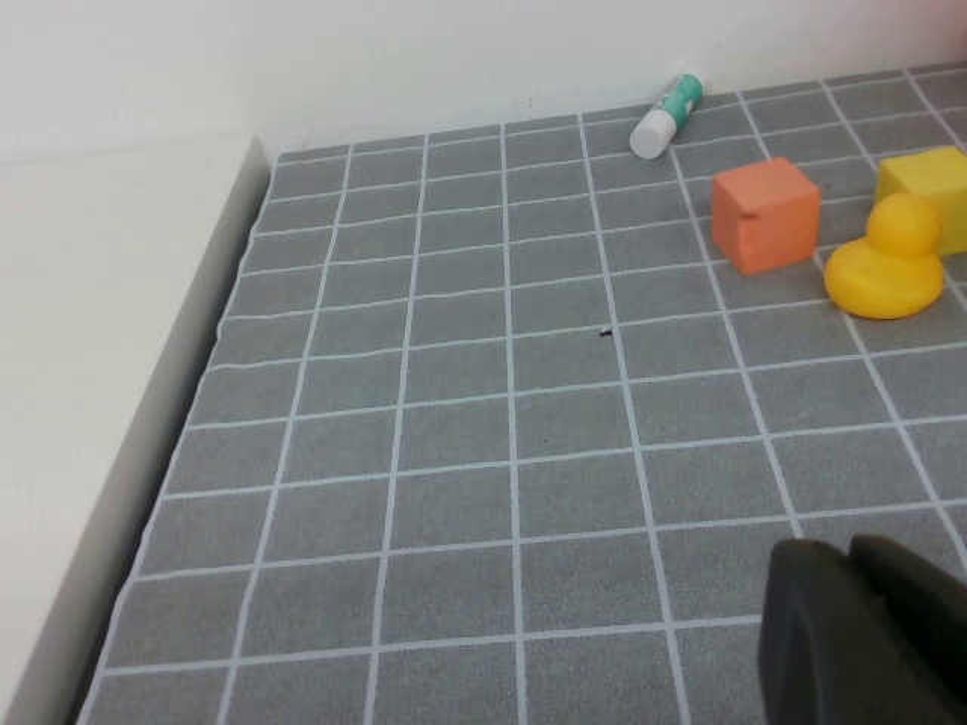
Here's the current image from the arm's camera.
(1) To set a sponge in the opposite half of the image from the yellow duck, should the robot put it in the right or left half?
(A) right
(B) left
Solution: (B) left
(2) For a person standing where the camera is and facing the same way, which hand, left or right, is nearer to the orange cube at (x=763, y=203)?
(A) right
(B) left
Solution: (A) right
